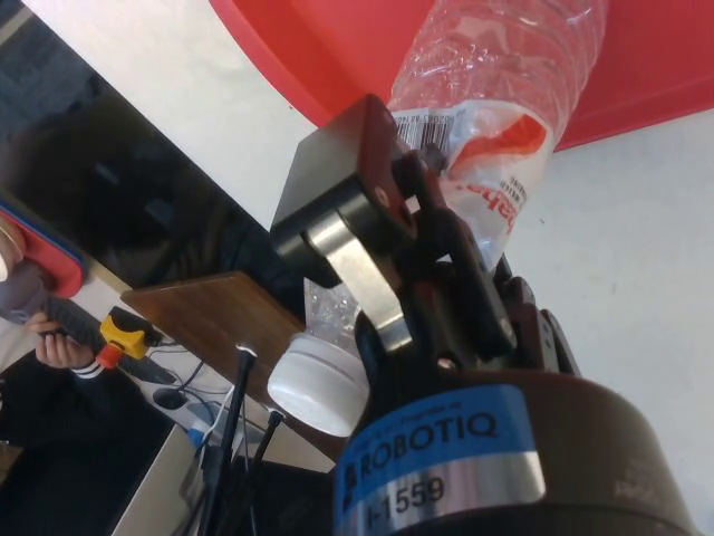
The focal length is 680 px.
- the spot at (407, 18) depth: 38.2 centimeters
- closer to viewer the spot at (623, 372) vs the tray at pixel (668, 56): The tray at pixel (668, 56)
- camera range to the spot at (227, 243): 177.3 centimeters
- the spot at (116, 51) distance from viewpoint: 52.7 centimeters
